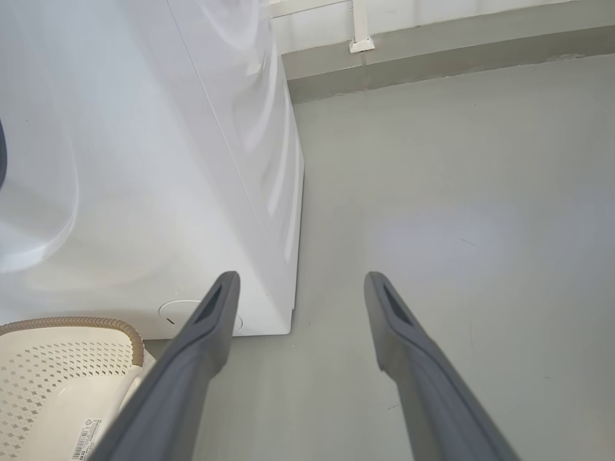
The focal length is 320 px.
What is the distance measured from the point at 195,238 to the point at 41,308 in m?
0.283

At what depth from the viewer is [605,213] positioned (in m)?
0.468

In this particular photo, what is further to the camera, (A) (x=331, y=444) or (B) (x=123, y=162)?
(A) (x=331, y=444)

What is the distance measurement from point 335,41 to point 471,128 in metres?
0.482

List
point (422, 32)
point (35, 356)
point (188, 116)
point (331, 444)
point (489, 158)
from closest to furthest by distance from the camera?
point (188, 116)
point (331, 444)
point (35, 356)
point (489, 158)
point (422, 32)

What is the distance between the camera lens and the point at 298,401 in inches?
14.59

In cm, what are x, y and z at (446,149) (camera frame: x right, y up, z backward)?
(27.3, 15.9, -63.1)

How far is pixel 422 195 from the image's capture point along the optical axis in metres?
0.560

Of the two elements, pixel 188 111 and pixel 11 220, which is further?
pixel 11 220

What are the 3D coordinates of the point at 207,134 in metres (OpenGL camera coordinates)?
(-0.071, 0.068, -0.221)

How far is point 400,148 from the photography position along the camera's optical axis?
659 mm

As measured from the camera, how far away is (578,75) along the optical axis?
0.722m

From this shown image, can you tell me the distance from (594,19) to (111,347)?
1.243 metres

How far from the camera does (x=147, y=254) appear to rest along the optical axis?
0.936 ft

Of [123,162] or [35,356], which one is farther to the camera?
[35,356]

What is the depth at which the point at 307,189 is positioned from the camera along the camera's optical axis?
625 mm

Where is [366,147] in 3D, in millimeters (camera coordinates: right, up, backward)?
(126, 178, -685)

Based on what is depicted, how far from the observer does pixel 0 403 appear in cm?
37.2

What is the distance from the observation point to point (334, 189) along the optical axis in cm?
61.3

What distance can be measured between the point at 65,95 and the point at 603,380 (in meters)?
0.535

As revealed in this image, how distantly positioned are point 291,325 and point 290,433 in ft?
0.394

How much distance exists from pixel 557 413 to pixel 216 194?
15.54 inches

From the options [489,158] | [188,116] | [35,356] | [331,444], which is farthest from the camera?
[489,158]
